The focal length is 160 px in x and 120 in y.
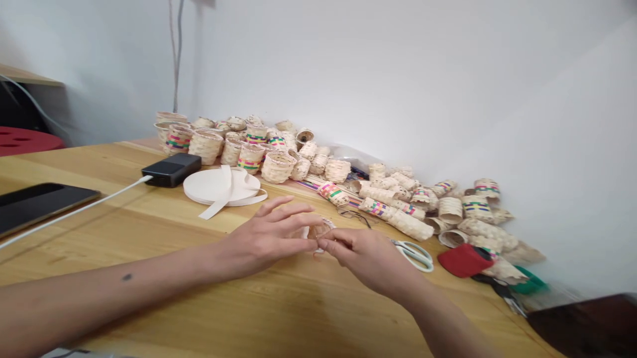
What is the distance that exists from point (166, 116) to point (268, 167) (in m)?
0.381

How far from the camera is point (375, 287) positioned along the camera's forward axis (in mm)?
154

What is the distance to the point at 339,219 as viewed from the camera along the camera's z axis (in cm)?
43.7

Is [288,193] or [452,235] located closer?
[288,193]

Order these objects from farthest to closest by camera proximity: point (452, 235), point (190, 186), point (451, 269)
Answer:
point (452, 235) > point (451, 269) > point (190, 186)

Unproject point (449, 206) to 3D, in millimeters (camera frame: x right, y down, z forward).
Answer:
(427, 116, 507)

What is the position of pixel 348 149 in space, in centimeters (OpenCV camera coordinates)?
(14.5, -18.5, 71.9)

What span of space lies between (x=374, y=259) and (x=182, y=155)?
50.6 centimetres

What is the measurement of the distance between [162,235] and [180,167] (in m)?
0.194

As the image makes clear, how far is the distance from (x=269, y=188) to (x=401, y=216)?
1.298ft

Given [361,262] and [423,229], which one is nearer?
[361,262]

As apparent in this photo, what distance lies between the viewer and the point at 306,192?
19.89 inches

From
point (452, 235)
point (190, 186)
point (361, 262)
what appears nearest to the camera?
point (361, 262)

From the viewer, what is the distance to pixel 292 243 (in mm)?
174

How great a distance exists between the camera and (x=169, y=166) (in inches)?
13.54

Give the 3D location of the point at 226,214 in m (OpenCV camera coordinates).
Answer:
(-0.182, 0.094, 0.319)

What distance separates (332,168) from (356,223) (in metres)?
0.261

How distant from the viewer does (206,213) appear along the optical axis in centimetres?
30.8

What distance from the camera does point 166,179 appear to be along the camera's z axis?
32.6cm

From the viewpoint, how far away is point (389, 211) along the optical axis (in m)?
0.468

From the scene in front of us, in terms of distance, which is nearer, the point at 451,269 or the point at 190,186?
the point at 190,186

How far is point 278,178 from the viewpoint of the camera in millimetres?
466

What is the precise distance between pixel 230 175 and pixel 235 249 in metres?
0.297
